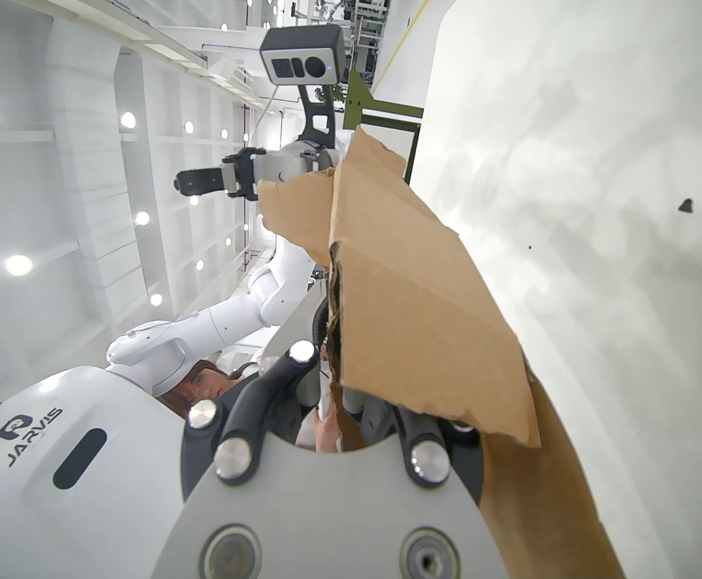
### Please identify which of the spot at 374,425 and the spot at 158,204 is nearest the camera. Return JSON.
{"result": "spot at 374,425"}

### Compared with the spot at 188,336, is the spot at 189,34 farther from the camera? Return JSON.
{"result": true}

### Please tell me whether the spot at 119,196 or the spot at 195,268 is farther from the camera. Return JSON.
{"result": "spot at 195,268"}

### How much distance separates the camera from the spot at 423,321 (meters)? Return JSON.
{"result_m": 0.07}

